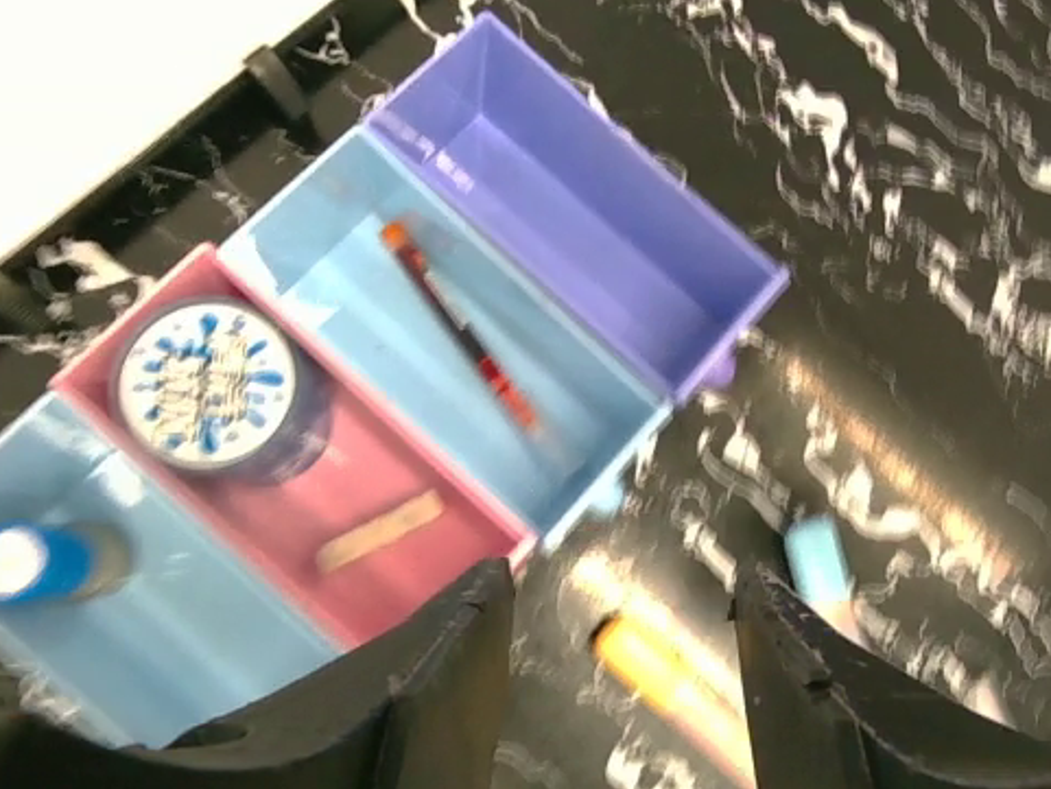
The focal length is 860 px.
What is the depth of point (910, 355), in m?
0.441
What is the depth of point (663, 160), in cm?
43.0
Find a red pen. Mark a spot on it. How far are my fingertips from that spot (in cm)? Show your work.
Where the fingertips would meet: at (623, 580), depth ≈ 14.9 cm
Red pen: at (396, 237), depth ≈ 39.3 cm
Forward = object depth − fingertip depth = 39.3 − 14.9 = 24.4 cm
Right of the fingertips ≈ -10.8 cm
Down from the fingertips ≈ -12.7 cm
Total distance = √(forward² + right² + down²) = √(24.4² + (-10.8)² + (-12.7)²) = 29.6 cm
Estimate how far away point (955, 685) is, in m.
0.422
